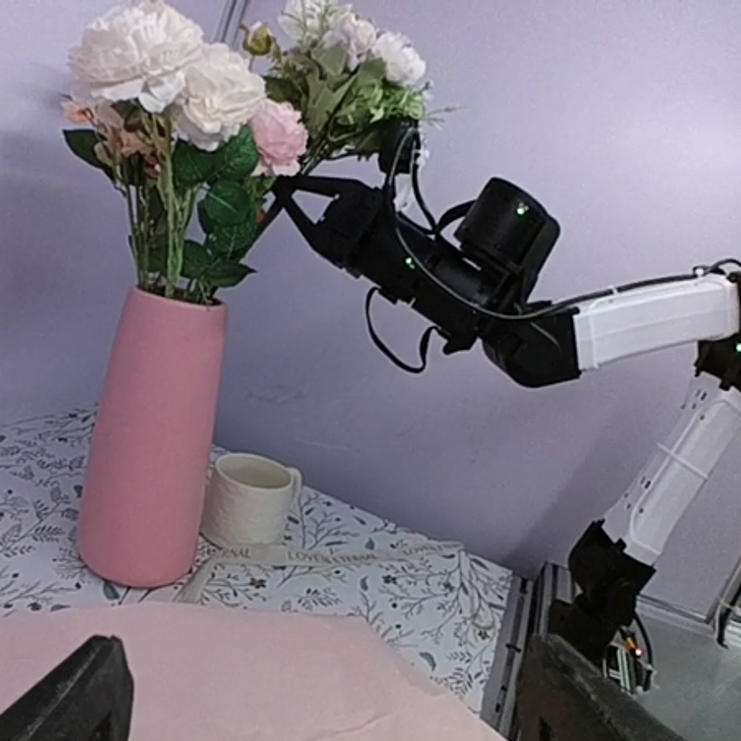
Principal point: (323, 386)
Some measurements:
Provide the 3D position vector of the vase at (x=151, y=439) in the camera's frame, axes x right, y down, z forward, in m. -0.141, 0.043, 0.448
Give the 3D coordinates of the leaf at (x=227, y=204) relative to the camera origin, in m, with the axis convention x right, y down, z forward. -0.069, -0.133, 0.389
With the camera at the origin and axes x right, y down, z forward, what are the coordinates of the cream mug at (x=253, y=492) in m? -0.073, 0.110, 0.580
